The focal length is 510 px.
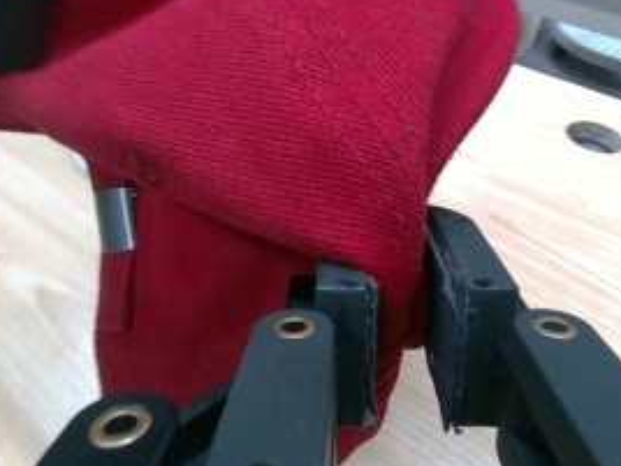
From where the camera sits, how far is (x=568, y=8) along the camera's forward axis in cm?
124.7

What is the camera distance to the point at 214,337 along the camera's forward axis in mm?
123

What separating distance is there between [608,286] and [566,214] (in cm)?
6.6

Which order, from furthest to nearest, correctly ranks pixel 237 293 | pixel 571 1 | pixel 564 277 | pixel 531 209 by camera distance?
pixel 571 1 → pixel 531 209 → pixel 564 277 → pixel 237 293

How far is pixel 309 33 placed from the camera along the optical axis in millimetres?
86

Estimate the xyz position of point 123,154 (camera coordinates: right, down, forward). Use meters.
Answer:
(-0.033, -0.014, 0.093)

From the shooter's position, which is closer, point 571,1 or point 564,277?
point 564,277

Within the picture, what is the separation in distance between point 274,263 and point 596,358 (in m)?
0.060

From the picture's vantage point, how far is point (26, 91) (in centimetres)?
9.9

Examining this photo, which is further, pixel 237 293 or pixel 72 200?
pixel 72 200

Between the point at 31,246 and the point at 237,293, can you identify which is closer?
the point at 237,293

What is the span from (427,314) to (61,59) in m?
0.088

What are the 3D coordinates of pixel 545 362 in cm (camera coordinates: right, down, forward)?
(2.9, 1.6, 6.0)

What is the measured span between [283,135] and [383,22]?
28 millimetres

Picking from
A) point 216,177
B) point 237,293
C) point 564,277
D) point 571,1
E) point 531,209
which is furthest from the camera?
point 571,1

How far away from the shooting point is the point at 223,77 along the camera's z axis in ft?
0.289

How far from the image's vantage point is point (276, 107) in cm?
8.5

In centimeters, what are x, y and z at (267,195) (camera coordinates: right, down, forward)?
(-0.7, -0.6, 8.7)

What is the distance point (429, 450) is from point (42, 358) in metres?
0.195

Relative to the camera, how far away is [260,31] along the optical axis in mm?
87

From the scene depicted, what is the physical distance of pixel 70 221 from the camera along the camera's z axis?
0.338 meters

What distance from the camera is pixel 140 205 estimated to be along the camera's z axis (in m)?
0.134

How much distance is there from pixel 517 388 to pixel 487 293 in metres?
0.014
